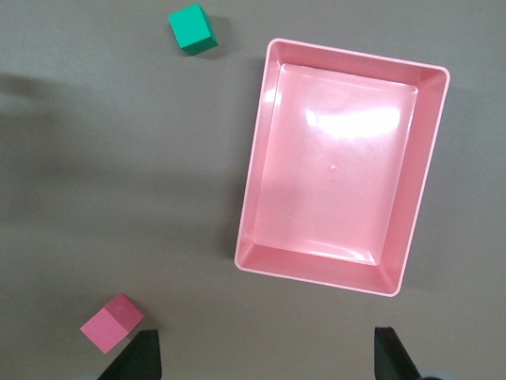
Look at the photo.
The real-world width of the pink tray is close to 9.6 inches.
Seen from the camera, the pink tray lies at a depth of 20.0 inches.
